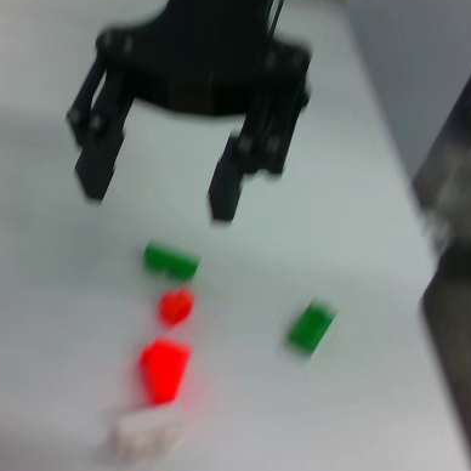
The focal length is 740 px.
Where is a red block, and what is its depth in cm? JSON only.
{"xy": [164, 359], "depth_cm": 37.0}
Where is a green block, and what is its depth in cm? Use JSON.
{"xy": [313, 323], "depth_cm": 41.1}
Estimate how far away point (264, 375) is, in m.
0.392
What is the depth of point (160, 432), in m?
0.341
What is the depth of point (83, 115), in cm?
31.0
